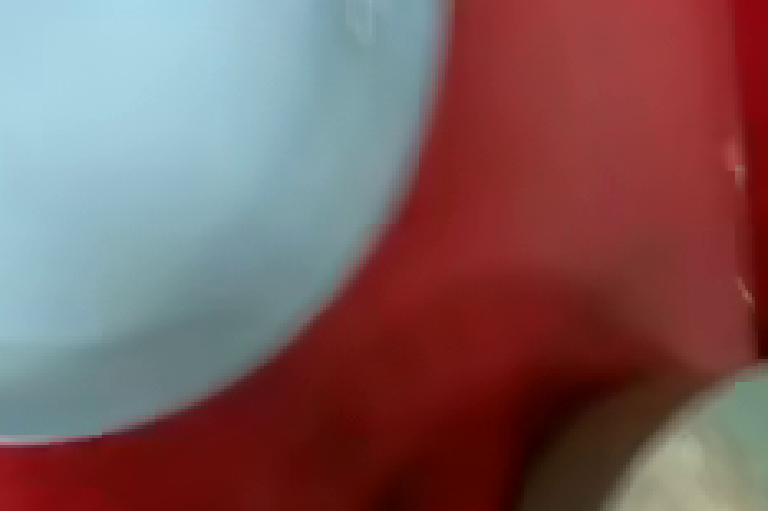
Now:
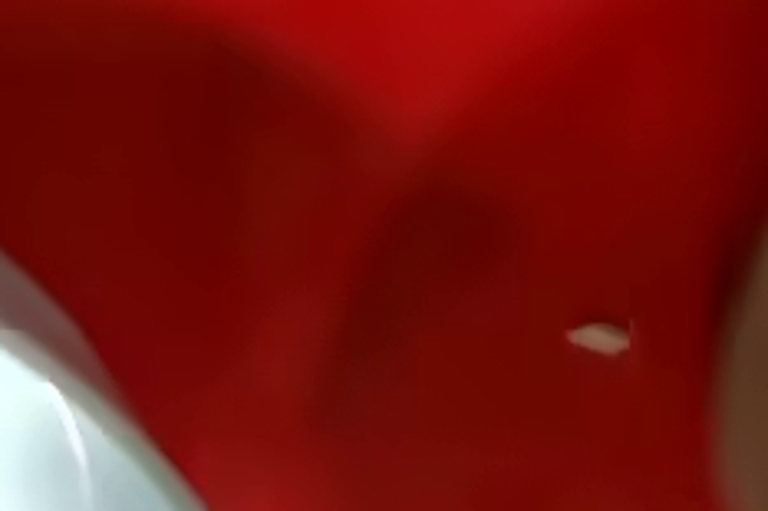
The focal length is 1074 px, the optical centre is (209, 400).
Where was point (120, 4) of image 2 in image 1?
[283, 403]
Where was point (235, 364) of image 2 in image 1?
out of view
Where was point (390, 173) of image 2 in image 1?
[376, 471]
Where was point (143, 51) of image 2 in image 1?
[289, 421]
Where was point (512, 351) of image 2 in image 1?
out of view
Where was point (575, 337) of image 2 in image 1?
out of view
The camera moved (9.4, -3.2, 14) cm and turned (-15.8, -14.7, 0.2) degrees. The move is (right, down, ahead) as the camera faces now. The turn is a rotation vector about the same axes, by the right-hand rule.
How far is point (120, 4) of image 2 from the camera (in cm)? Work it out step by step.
In image 1: (283, 403)
Lens distortion: small
With the camera's turn undone = (283, 403) rotated by (15.8, 14.7, -0.2) degrees = (582, 89)
Parallax in x = 582 - 120 = 462 px
Pixels from centre = 582 - 209 = 373 px
Depth = (focal length * move right - pixels from centre * move ahead) / parallax = (1074 * 9.4 - 373 * 14) / 462 = (10095.6 - 5222) / 462 = 4873.6 / 462 = 10.5 cm
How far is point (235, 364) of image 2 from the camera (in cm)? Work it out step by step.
In image 1: out of view, so can't triangulate
Depth ≈ 12.7 cm
